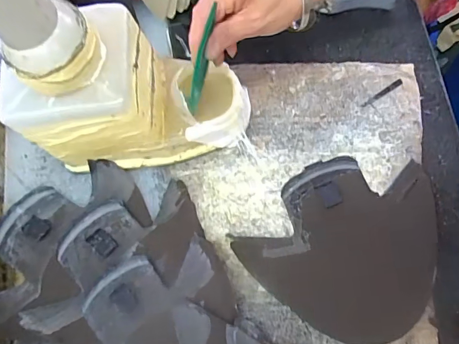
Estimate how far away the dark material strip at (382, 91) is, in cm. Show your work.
Opposite edges: (361, 106), (402, 80)
Physical size ≈ 5.4 cm
Size in the image = sqrt((402 - 361)^2 + (106 - 80)^2) = 49 px
Focal length ≈ 390 px
Distance = focal length * physical size / size in the image = 390 * 5.4 / 49 = 43.0 cm
